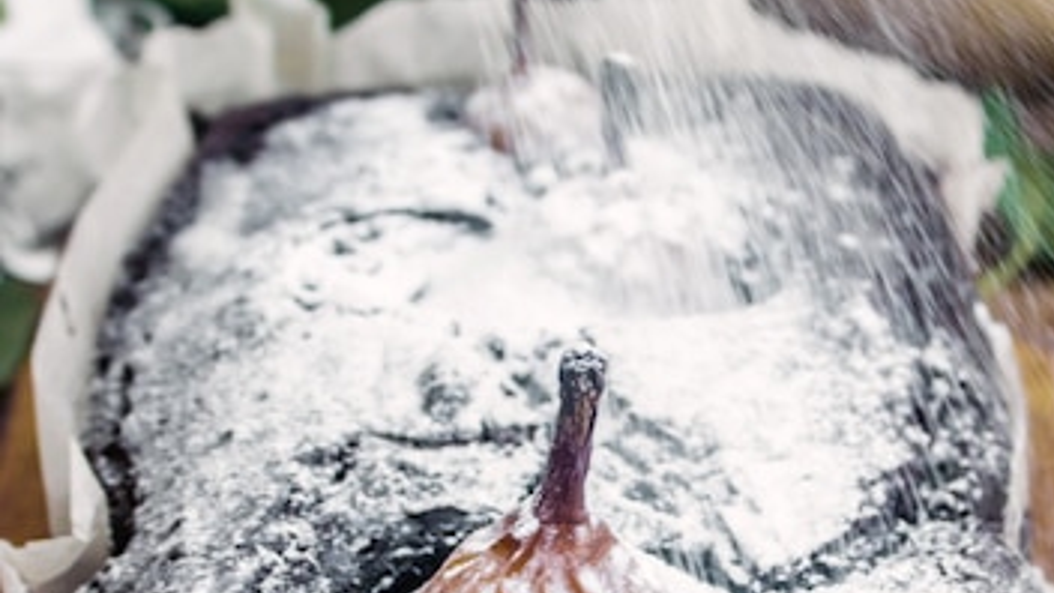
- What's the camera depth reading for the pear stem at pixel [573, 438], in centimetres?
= 43.5
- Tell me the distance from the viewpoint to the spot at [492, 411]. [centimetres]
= 48.3
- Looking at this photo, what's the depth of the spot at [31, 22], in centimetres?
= 68.5
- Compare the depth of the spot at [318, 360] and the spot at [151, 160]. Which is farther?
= spot at [151, 160]
